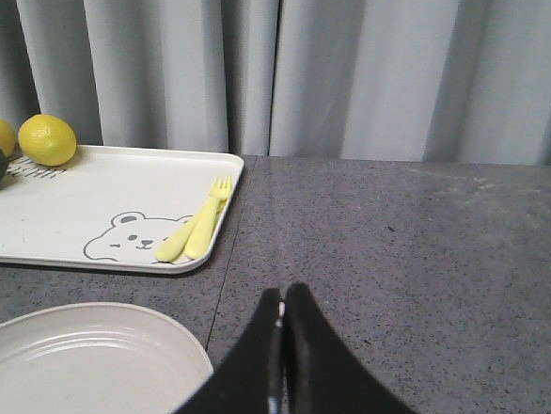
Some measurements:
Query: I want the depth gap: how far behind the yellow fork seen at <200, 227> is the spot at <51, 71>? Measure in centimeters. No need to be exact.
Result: around 19 centimeters
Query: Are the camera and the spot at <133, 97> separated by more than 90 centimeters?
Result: no
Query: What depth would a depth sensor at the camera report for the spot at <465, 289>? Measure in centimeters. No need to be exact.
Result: around 43 centimeters
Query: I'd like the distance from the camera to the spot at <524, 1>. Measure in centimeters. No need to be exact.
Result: around 58 centimeters
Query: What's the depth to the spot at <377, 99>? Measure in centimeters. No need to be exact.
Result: around 66 centimeters
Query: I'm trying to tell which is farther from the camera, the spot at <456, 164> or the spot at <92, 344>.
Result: the spot at <456, 164>
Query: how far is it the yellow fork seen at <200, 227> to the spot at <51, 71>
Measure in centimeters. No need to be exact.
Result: around 38 centimeters
